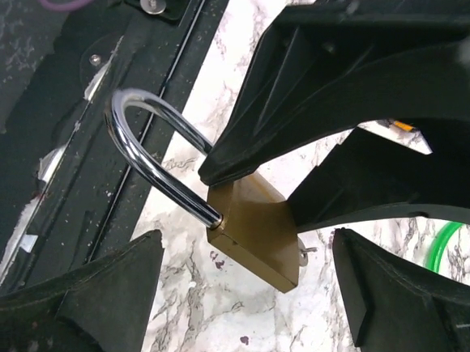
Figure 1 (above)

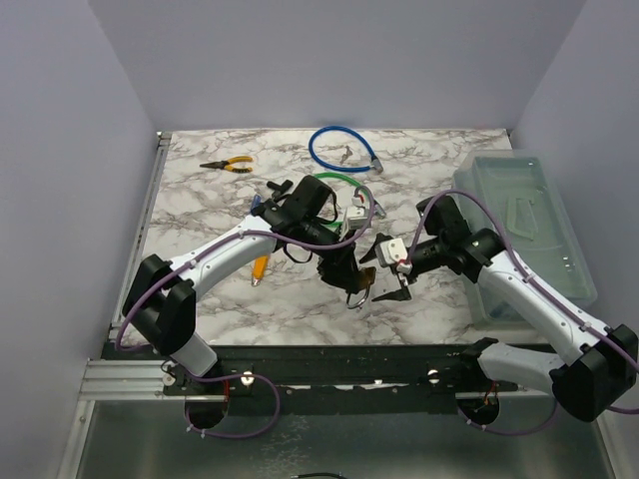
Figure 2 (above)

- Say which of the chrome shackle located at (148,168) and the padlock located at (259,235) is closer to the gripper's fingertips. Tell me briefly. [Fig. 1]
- That's the padlock.
